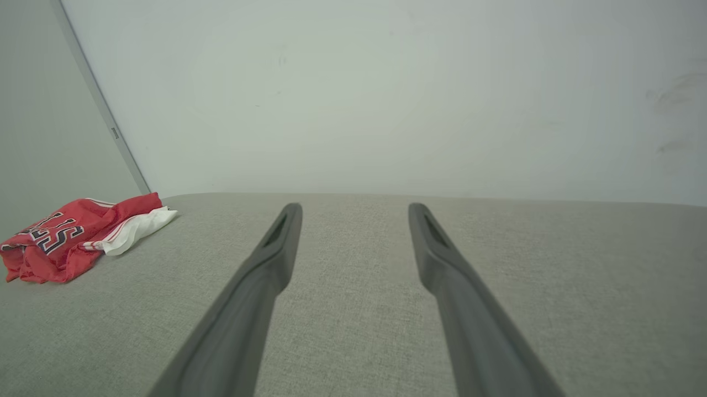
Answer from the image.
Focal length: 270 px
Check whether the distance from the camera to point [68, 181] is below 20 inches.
No

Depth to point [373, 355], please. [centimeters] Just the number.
20.9

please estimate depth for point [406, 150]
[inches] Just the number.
24.3

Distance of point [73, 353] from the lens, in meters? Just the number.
0.254

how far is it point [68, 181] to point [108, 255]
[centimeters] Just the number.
63.7

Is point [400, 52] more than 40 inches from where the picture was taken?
No

